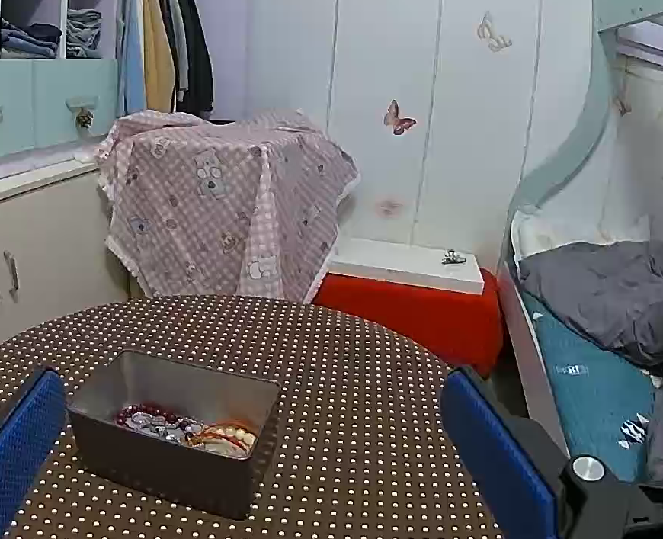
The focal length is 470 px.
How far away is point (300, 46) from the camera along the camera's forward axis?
1654mm

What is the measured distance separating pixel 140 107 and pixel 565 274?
1.405m

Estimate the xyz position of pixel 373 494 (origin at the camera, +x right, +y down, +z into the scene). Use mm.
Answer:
(39, 176, 341)

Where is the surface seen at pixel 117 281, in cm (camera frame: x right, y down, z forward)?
(-63.1, 4.2, 130.0)

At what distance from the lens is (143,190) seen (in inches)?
47.09

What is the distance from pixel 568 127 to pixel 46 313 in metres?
1.834

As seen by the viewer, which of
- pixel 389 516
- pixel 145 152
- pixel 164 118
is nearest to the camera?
pixel 389 516

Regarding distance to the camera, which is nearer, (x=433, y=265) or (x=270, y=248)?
(x=270, y=248)

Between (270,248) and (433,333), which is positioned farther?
(433,333)

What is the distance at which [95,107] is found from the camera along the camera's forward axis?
1.163 m

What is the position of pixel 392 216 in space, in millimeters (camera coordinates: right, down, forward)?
(243, -206, 1838)

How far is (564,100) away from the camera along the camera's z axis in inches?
61.35

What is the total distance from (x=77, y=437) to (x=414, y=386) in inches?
12.99

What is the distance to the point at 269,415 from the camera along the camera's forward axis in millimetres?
323

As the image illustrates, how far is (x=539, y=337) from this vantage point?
1206 millimetres

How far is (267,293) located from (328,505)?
840 mm

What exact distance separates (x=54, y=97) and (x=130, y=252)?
48.8cm

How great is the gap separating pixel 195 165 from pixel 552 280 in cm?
110.3

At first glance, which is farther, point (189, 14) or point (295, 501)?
point (189, 14)

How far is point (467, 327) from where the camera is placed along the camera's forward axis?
157.4cm

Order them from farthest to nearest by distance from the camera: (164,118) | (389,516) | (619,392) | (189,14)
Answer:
(189,14)
(164,118)
(619,392)
(389,516)

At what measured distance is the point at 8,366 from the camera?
0.404 metres

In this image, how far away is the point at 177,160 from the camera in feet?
3.776
